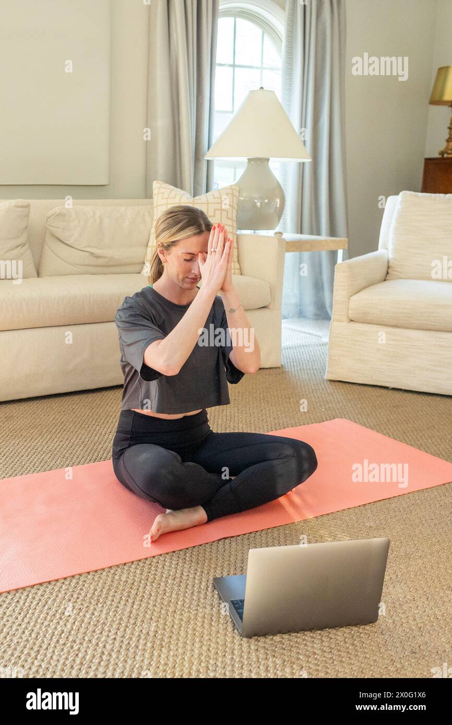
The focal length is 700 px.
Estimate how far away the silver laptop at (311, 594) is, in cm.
137.5
